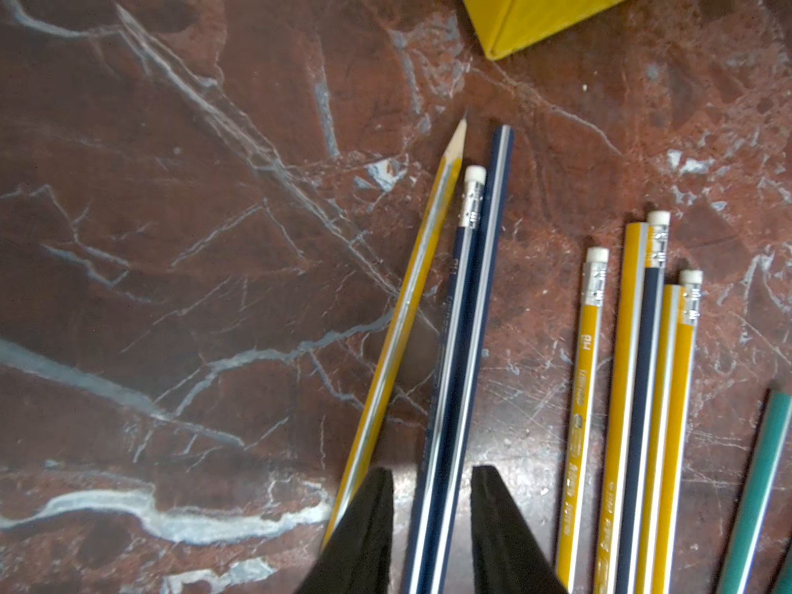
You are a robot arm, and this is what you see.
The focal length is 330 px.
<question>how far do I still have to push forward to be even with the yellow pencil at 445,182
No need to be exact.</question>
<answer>Roughly 0.05 meters.</answer>
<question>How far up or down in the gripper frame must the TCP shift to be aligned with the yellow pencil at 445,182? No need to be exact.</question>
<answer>0.07 meters up.</answer>
